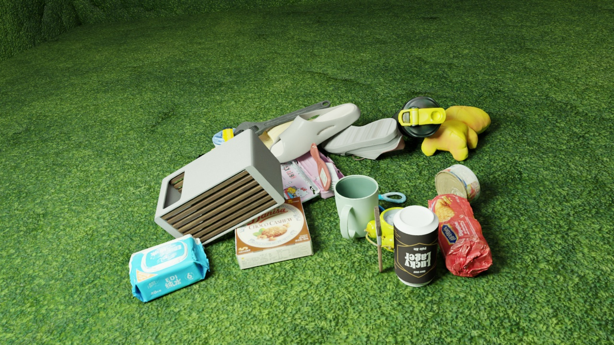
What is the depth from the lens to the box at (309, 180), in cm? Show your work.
Edges: (282, 175), (344, 175)
Physical size across the line of sight ≈ 14.9 cm
Apparent size = 344 - 282 = 62 px
Focal length ≈ 440 px
Distance = focal length * physical size / apparent size = 440 * 14.9 / 62 = 105.7 cm
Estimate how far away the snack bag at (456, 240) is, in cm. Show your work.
Edges: (446, 194), (474, 276)
Physical size across the line of sight ≈ 15.6 cm
Apparent size = sqrt((474 - 446)^2 + (276 - 194)^2) = 87 px
Distance = focal length * physical size / apparent size = 440 * 15.6 / 87 = 78.9 cm
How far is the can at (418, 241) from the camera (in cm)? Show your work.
Edges: (415, 205), (415, 286)
Physical size across the line of sight ≈ 13.6 cm
Apparent size = 286 - 205 = 81 px
Distance = focal length * physical size / apparent size = 440 * 13.6 / 81 = 73.9 cm
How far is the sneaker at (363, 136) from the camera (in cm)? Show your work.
Edges: (325, 150), (401, 134)
Physical size across the line of sight ≈ 19.4 cm
Apparent size = sqrt((401 - 325)^2 + (150 - 134)^2) = 78 px
Distance = focal length * physical size / apparent size = 440 * 19.4 / 78 = 109.4 cm
